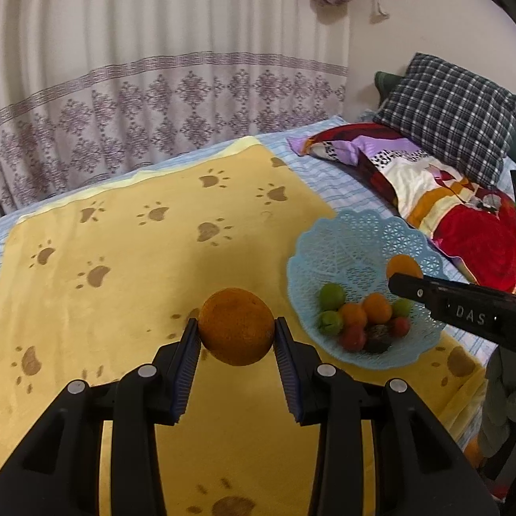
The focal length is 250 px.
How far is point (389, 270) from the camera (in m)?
0.186
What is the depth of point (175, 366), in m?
0.082
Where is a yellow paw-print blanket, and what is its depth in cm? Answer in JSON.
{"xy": [120, 278], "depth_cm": 32.6}
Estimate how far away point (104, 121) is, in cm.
59.1
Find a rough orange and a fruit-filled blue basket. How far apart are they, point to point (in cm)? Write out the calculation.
Rough orange: pixel (236, 326), depth ≈ 10.2 cm
Fruit-filled blue basket: pixel (361, 241), depth ≈ 31.7 cm
Gap across the image ≈ 18.7 cm
Depth gap = 31.7 - 10.2 = 21.5 cm
Distance = √(gap across the image² + depth gap²) = √(18.7² + 21.5²) = 28.5 cm
